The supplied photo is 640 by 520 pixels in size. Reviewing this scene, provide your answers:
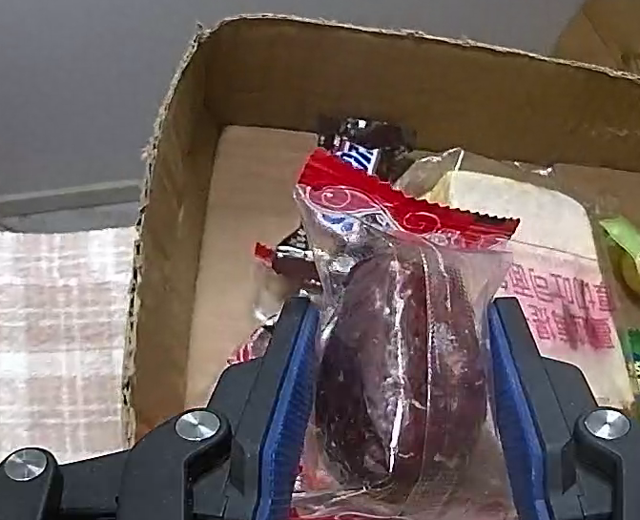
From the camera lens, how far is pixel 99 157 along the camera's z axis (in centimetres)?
83.8

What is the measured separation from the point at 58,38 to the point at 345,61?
535mm

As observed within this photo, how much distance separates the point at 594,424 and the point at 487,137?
19.9cm

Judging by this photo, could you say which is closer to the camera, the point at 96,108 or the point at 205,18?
the point at 205,18

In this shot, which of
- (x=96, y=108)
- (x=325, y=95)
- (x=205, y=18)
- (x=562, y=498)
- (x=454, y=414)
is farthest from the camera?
(x=96, y=108)

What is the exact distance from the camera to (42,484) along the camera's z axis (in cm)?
7.3

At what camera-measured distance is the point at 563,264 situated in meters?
0.203

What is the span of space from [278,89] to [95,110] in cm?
59.9

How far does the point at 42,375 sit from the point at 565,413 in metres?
0.186

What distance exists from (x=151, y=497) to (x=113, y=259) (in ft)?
0.560

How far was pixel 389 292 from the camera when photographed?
0.377ft

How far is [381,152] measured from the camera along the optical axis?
229 millimetres

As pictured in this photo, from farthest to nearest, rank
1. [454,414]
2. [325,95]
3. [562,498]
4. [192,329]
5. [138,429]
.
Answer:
[325,95], [192,329], [138,429], [454,414], [562,498]

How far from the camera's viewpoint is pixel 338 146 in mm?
230

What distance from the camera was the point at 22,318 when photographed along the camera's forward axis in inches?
8.21

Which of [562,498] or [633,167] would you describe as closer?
[562,498]

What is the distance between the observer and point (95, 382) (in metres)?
0.206

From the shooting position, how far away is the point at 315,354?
115mm

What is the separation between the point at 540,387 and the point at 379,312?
0.118 ft

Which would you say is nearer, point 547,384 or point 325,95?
point 547,384

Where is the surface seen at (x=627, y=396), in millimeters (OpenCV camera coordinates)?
(109, 54, 190)

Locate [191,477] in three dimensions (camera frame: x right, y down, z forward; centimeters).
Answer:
(-1.9, 3.1, 7.8)

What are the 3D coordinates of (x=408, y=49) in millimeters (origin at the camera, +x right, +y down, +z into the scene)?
(33, -81, 214)
